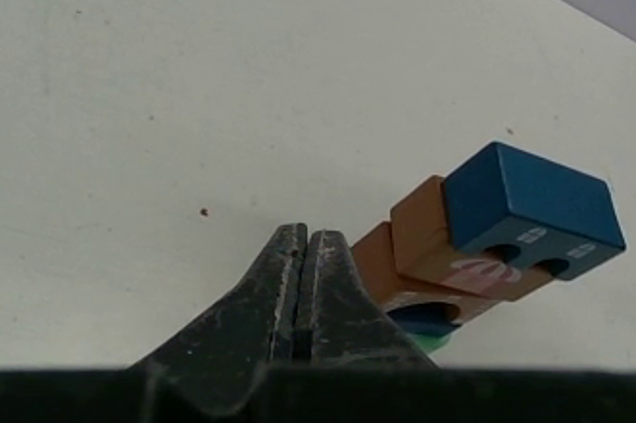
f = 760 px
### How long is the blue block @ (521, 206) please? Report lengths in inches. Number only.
2.6

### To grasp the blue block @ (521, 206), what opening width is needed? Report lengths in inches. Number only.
1.5

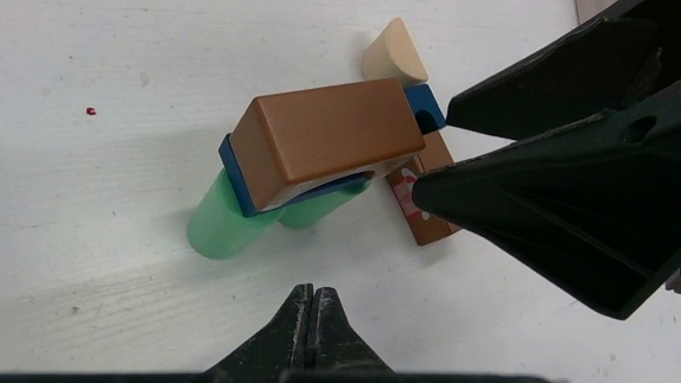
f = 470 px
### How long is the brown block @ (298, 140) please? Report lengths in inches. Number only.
2.5

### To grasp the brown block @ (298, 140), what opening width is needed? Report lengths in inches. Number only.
1.2

